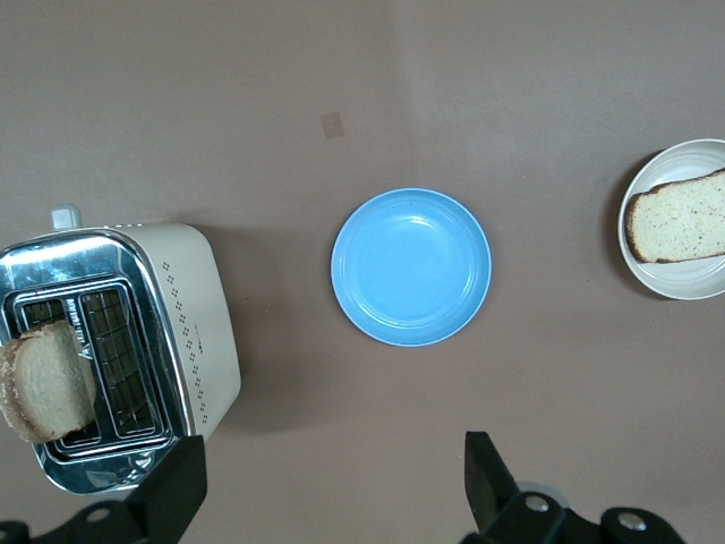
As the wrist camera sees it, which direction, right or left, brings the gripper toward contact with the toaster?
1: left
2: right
1: left
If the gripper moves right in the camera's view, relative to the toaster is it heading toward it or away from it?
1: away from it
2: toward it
1: away from it
